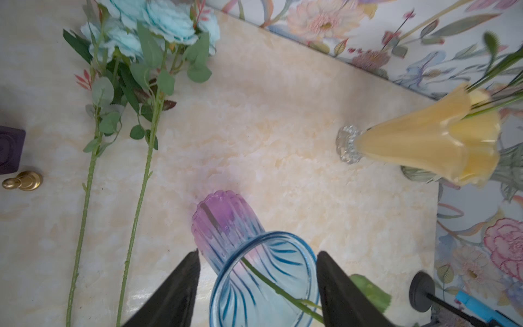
To move the view from the stem near (99,134) over to the yellow vase near (427,140), should the camera pan left or right?
Right.
Were the photo reflected across its vertical midline, where would the stem near (99,134) end up, left or right?
Right.
